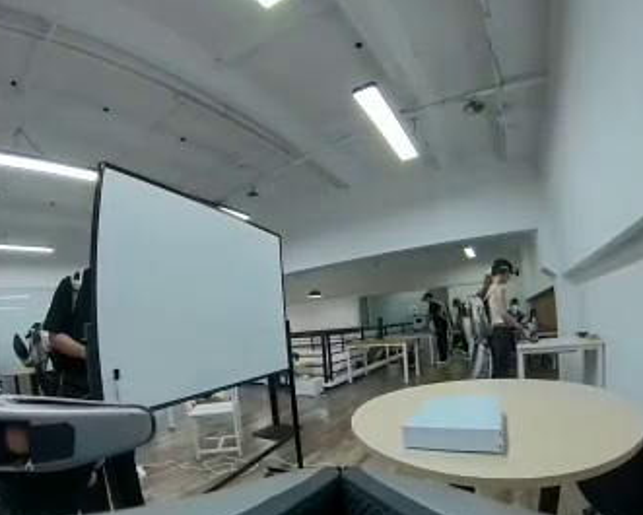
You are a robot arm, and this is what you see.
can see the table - True.
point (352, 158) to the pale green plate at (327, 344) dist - Not visible.
